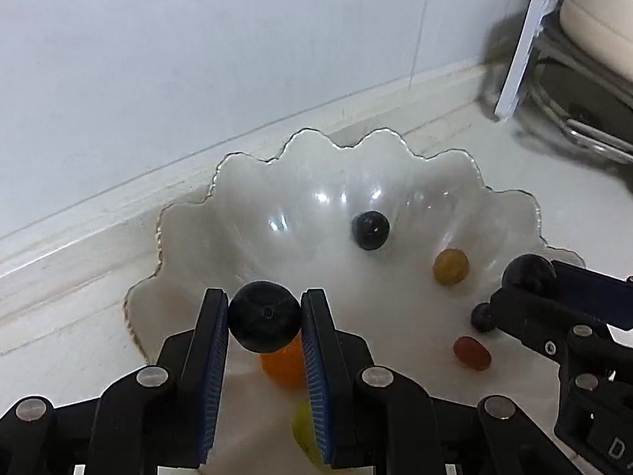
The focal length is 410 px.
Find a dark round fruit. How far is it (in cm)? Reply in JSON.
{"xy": [262, 310], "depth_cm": 11.7}
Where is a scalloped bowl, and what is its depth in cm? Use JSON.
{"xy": [273, 221], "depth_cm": 29.1}
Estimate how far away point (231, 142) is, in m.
0.310
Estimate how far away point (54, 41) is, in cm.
18.7
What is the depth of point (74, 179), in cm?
25.0
